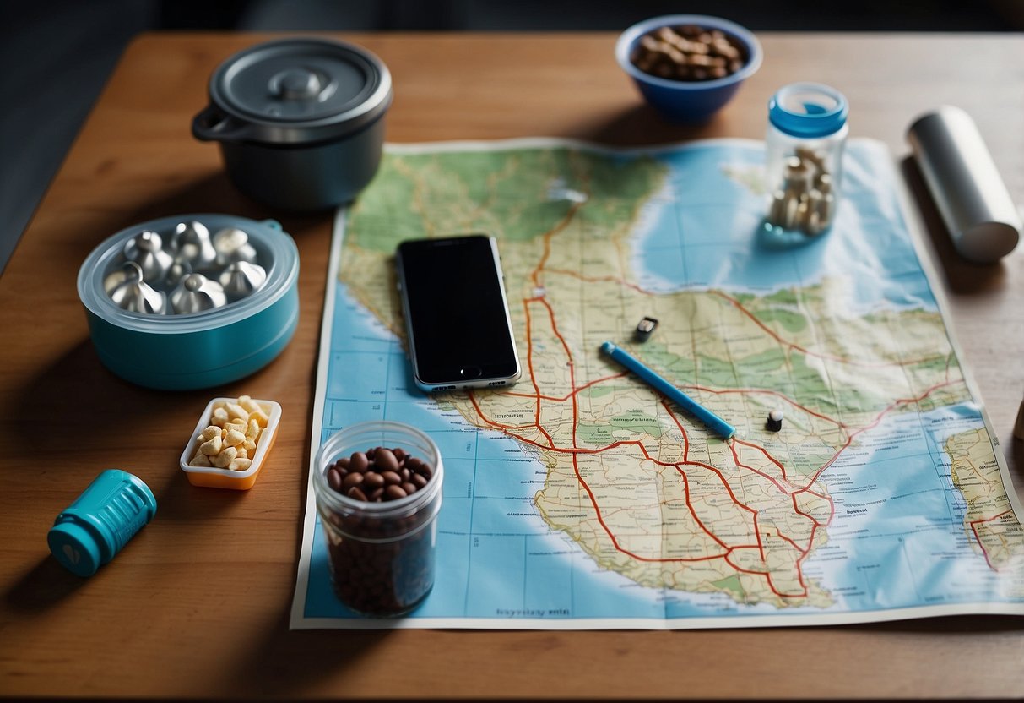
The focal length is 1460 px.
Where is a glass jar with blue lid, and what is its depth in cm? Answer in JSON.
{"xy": [804, 157], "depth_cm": 120.0}
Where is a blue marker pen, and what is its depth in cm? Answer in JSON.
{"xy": [669, 390], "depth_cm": 107.3}
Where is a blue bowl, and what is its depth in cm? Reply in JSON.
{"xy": [195, 332], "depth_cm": 103.6}
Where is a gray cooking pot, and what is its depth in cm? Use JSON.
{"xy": [299, 120], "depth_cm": 116.1}
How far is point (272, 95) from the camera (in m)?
1.194
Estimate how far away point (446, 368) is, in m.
1.079
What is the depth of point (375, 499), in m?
0.912
